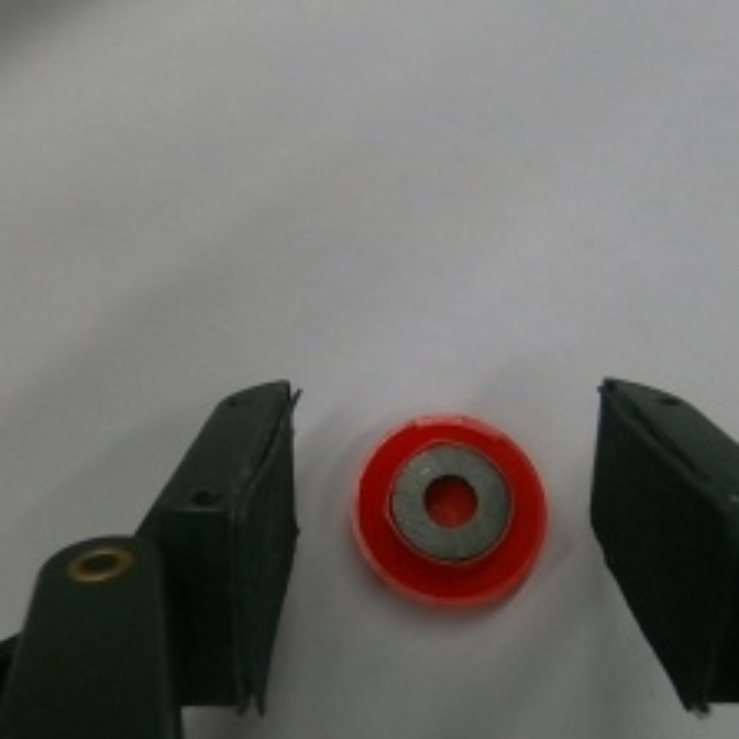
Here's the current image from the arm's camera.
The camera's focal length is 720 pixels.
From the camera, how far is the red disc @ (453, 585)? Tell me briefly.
The red disc @ (453, 585) lies at roughly 10.4 cm from the camera.
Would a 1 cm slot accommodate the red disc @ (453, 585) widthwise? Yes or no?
no
